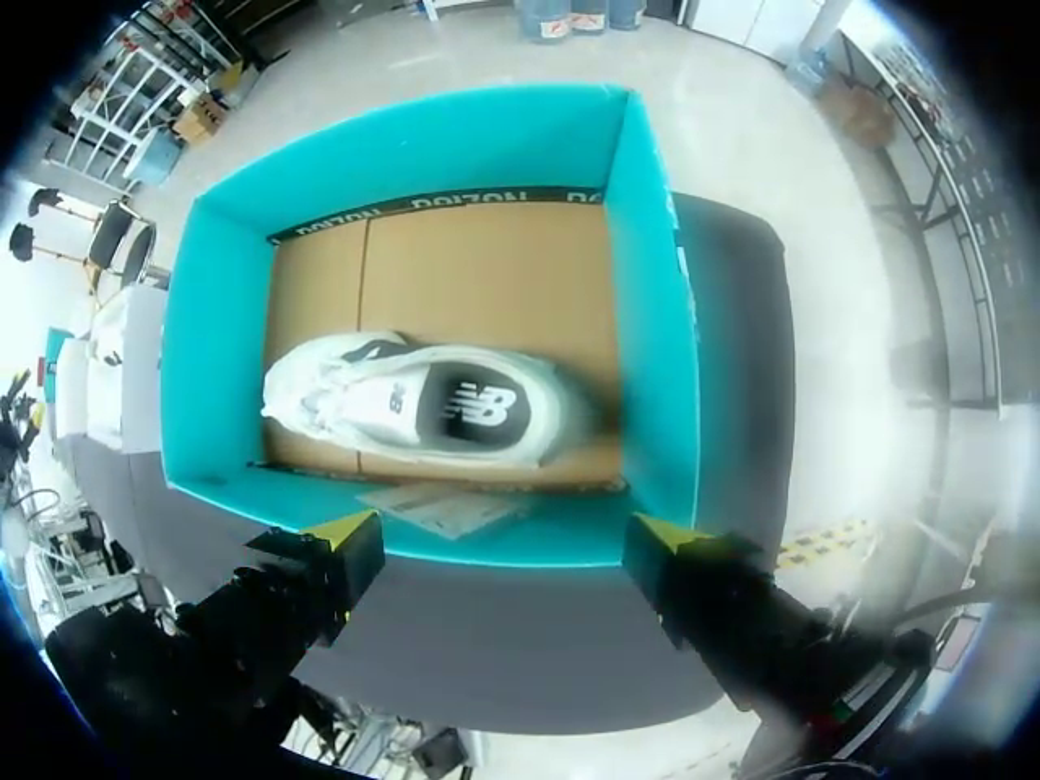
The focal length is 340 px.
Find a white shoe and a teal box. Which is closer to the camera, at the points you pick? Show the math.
White shoe: at (449, 405), depth ≈ 25.3 cm
Teal box: at (532, 137), depth ≈ 20.6 cm
Comparison: 20.6 < 25.3
Closer to the camera: teal box
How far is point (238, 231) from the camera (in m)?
0.261
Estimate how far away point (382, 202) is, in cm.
29.2
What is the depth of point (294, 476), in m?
0.291
